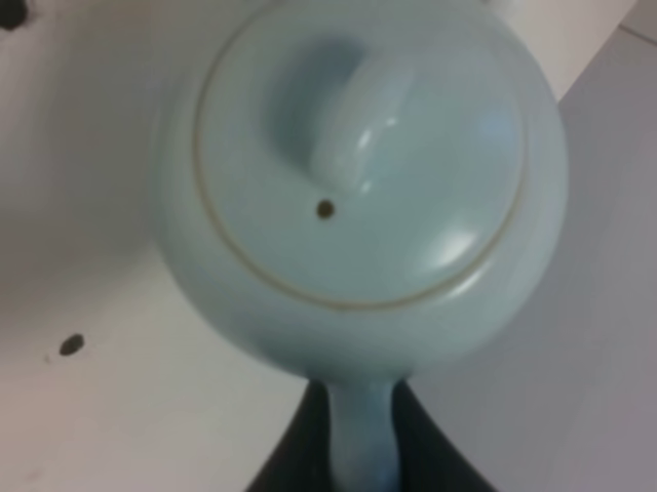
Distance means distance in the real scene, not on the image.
The distance separating point (340,338) and point (566,370) is roughly 32.5 cm.
In camera coordinates, point (566,370) has a depth of 39.6 cm.
From where the picture was taken, point (593,276) is about 38.6 cm away.
The estimated distance from point (593,276) to point (597,308) is 2.0 cm.
Comparing point (619,261) and point (134,462), the smaller distance from the camera belongs to point (134,462).
Of point (597,308) and point (340,338), nearest the camera position is point (340,338).
The camera sees point (564,330) at a depth of 39.6 cm.
